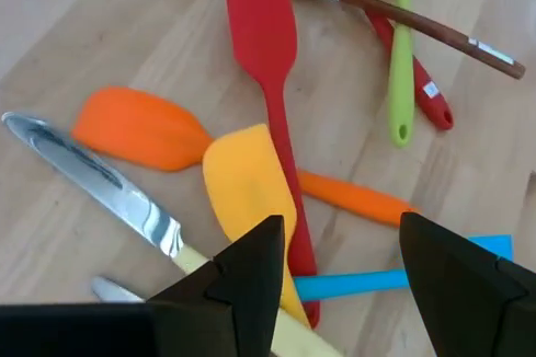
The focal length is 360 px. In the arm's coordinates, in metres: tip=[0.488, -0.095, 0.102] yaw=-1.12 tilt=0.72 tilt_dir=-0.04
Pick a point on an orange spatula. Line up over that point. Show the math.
Orange spatula: pixel (150, 137)
Spot straight below the gripper: (258, 241)
Offset right in the image ≈ -0.060 m
Offset up in the image ≈ 0.051 m
Image right, in the arm's axes = (cos(yaw), sin(yaw)) = (cos(-1.12), sin(-1.12)) = (0.436, -0.900)
Image up, in the arm's axes = (-sin(yaw), cos(yaw)) = (0.900, 0.436)
Move = offset right * image right + offset up * image up = -0.060 * (0.436, -0.900) + 0.051 * (0.900, 0.436) = (0.020, 0.076) m
New position = tip + move = (0.488, -0.095) + (0.020, 0.076) = (0.508, -0.019) m
Length of the move = sqrt(0.020^2 + 0.076^2) = 0.079 m
Lined up before the move (within 0.02 m)? 0.079 >= 0.02, so no
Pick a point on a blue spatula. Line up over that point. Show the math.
Blue spatula: pixel (392, 275)
Spot straight below the gripper: (258, 241)
Offset right in the image ≈ 0.072 m
Offset up in the image ≈ -0.018 m
Image right, in the arm's axes = (cos(yaw), sin(yaw)) = (cos(-1.12), sin(-1.12)) = (0.436, -0.900)
Image up, in the arm's axes = (-sin(yaw), cos(yaw)) = (0.900, 0.436)
Move = offset right * image right + offset up * image up = 0.072 * (0.436, -0.900) + (-0.018) * (0.900, 0.436) = (0.015, -0.073) m
New position = tip + move = (0.488, -0.095) + (0.015, -0.073) = (0.503, -0.168) m
Length of the move = sqrt(0.015^2 + (-0.073)^2) = 0.075 m
Lined up before the move (within 0.02 m)? 0.075 >= 0.02, so no
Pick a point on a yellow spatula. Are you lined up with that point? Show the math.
Yellow spatula: pixel (246, 199)
Spot straight below the gripper: (258, 241)
Offset right in the image ≈ -0.015 m
Offset up in the image ≈ 0.017 m
Image right, in the arm's axes = (cos(yaw), sin(yaw)) = (cos(-1.12), sin(-1.12)) = (0.436, -0.900)
Image up, in the arm's axes = (-sin(yaw), cos(yaw)) = (0.900, 0.436)
Move = offset right * image right + offset up * image up = -0.015 * (0.436, -0.900) + 0.017 * (0.900, 0.436) = (0.009, 0.021) m
New position = tip + move = (0.488, -0.095) + (0.009, 0.021) = (0.497, -0.074) m
Length of the move = sqrt(0.009^2 + 0.021^2) = 0.023 m
Lined up (within 0.02 m)? 0.023 >= 0.02, so no
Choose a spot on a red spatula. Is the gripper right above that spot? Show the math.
Red spatula: pixel (269, 78)
Spot straight below the gripper: (258, 241)
Offset right in the image ≈ -0.002 m
Offset up in the image ≈ 0.089 m
Image right, in the arm's axes = (cos(yaw), sin(yaw)) = (cos(-1.12), sin(-1.12)) = (0.436, -0.900)
Image up, in the arm's axes = (-sin(yaw), cos(yaw)) = (0.900, 0.436)
Move = offset right * image right + offset up * image up = -0.002 * (0.436, -0.900) + 0.089 * (0.900, 0.436) = (0.079, 0.041) m
New position = tip + move = (0.488, -0.095) + (0.079, 0.041) = (0.567, -0.054) m
Length of the move = sqrt(0.079^2 + 0.041^2) = 0.089 m
Lined up (within 0.02 m)? 0.089 >= 0.02, so no
